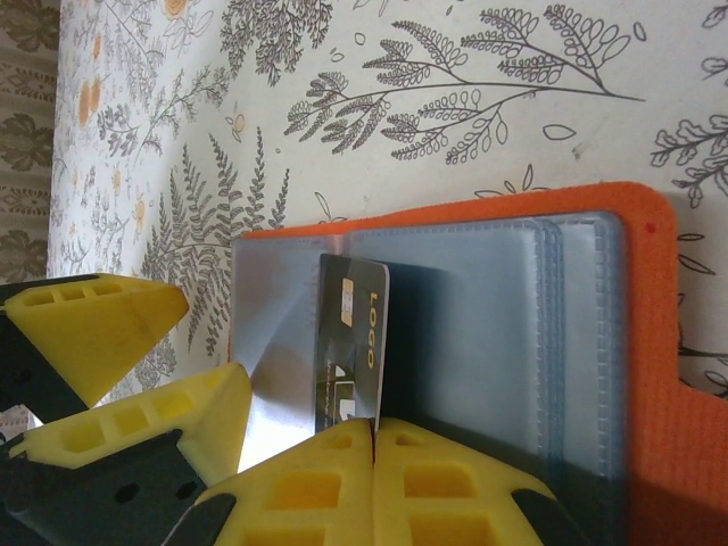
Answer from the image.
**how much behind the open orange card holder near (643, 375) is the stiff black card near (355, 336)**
3.8 centimeters.

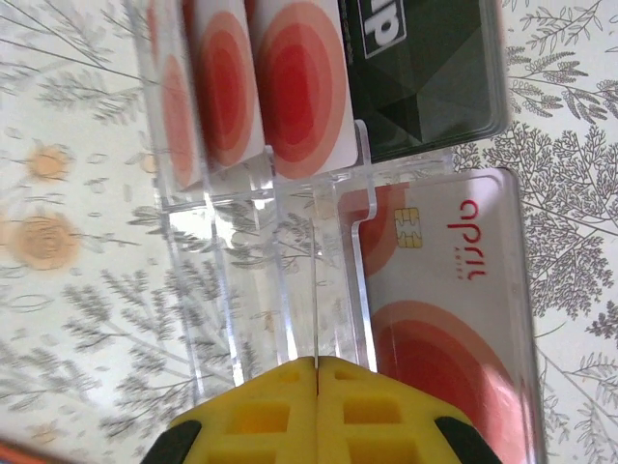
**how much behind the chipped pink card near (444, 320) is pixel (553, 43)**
9.9 centimeters.

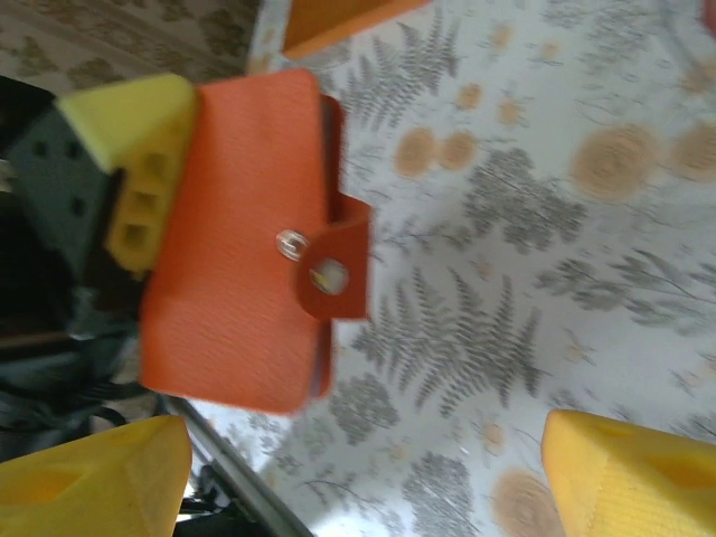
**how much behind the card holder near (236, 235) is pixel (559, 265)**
11.1 centimeters.

